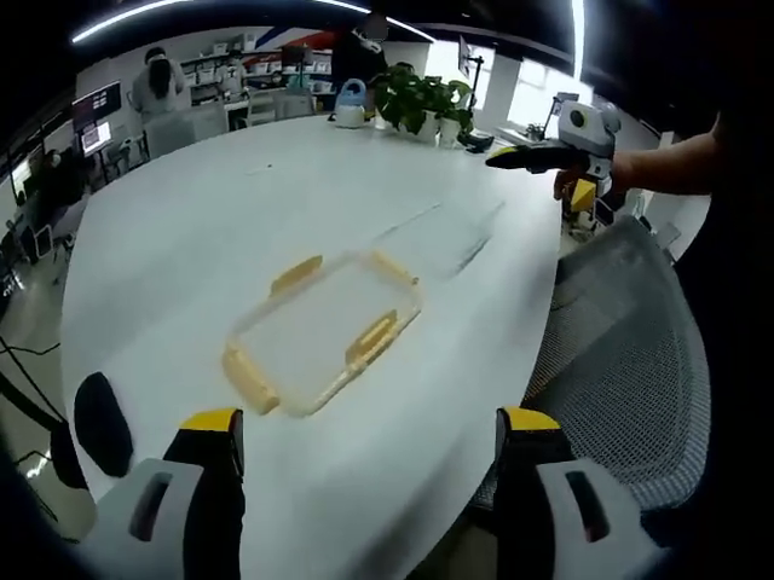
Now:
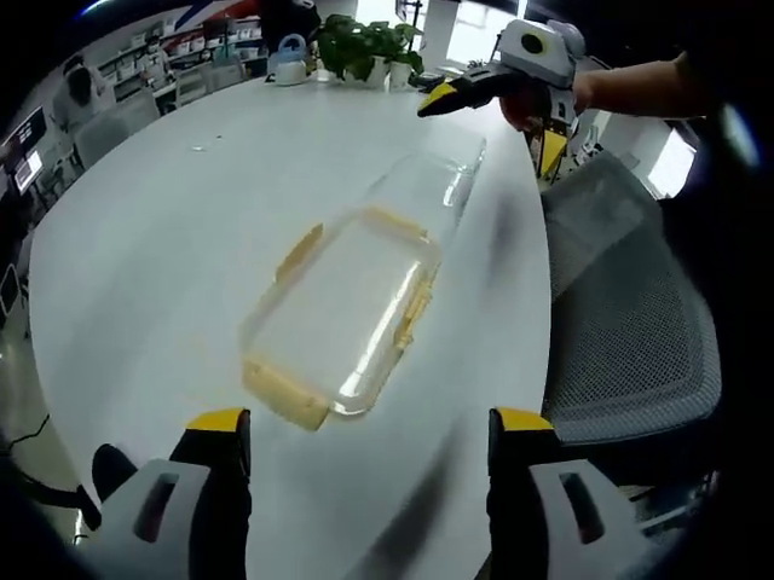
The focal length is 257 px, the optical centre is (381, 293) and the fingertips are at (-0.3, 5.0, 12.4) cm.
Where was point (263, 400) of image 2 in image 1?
[231, 380]
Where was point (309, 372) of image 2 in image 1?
[275, 370]
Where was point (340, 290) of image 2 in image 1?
[322, 314]
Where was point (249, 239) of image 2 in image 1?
[265, 258]
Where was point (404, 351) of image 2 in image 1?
[360, 374]
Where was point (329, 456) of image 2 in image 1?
[271, 441]
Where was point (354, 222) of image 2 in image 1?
[352, 263]
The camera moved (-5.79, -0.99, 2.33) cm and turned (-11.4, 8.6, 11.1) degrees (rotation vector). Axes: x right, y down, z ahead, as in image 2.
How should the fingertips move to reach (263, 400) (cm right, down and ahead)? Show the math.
In image 1: (231, 380)
Lens distortion: too large to triangulate
Depth: about 14.8 cm
Right of the camera: about -7.9 cm
Down from the camera: about 7.2 cm
Offset = (right, down, depth) - fingertips = (-7.9, 7.2, 14.8) - (-0.3, 5.0, 12.4) = (-7.6, 2.2, 2.4) cm
Between the fingers? no
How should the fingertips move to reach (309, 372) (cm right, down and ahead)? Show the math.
In image 1: (275, 370)
Lens distortion: too large to triangulate
Depth: about 16.6 cm
Right of the camera: about -4.9 cm
Down from the camera: about 5.5 cm
Offset = (right, down, depth) - fingertips = (-4.9, 5.5, 16.6) - (-0.3, 5.0, 12.4) = (-4.6, 0.5, 4.2) cm
Between the fingers? no
